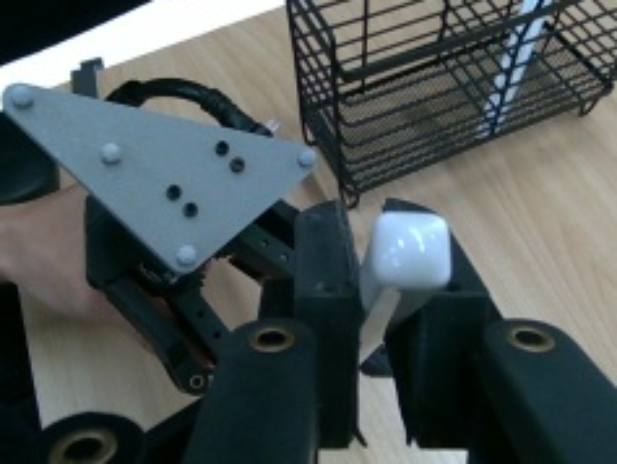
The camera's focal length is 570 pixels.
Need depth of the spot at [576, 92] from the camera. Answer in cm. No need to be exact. 40 centimeters
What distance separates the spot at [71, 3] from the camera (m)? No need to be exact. 1.15 meters
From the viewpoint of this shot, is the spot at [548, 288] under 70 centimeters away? Yes
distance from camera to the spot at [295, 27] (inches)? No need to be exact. 13 inches
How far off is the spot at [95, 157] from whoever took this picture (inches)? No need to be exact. 7 inches
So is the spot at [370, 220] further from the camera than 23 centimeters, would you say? Yes
